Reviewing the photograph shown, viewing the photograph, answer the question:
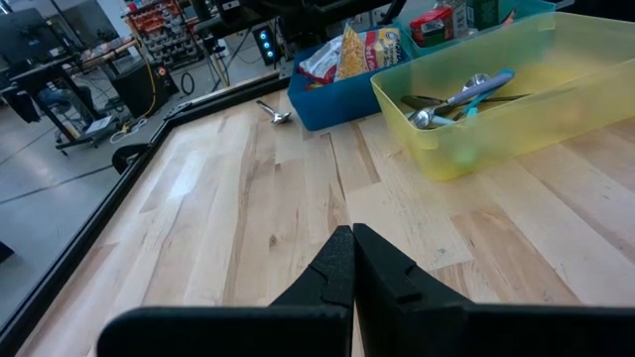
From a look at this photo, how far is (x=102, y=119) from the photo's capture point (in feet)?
13.88

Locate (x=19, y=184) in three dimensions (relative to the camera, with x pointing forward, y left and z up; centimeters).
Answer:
(376.5, 356.4, -3.8)

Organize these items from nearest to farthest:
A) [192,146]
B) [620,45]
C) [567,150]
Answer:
[567,150] → [620,45] → [192,146]

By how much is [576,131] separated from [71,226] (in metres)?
3.19

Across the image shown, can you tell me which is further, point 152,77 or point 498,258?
point 152,77

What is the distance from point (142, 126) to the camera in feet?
13.02

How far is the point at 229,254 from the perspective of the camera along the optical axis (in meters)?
0.34

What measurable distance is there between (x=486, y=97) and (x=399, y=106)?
11.4 centimetres

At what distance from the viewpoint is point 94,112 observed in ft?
13.47

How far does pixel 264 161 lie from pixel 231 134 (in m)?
0.16

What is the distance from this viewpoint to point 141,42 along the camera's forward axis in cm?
418.3

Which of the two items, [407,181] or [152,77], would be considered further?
[152,77]

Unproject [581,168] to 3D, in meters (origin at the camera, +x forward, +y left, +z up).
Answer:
(0.284, -0.234, 0.012)

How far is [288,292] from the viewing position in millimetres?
64

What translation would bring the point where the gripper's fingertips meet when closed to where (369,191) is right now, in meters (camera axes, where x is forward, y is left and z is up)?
(0.241, -0.043, 0.008)

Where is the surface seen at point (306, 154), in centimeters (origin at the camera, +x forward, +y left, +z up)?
(45.8, 2.0, 3.9)

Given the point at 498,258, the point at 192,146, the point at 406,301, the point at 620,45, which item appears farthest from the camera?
the point at 192,146

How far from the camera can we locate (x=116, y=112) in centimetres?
432.3

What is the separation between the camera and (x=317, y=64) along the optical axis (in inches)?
20.89

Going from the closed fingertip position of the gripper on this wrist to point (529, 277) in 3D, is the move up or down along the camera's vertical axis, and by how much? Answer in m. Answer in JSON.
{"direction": "down", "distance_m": 0.048}

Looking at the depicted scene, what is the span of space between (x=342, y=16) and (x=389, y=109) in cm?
82.6

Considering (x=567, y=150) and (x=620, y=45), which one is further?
(x=620, y=45)

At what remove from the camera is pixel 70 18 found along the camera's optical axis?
377.6 centimetres

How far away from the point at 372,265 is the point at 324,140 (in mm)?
407

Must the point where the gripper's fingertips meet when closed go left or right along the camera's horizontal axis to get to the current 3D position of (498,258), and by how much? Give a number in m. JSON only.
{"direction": "right", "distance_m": 0.125}

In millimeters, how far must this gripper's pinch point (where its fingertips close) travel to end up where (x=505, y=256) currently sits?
188

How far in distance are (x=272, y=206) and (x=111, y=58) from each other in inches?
179.21
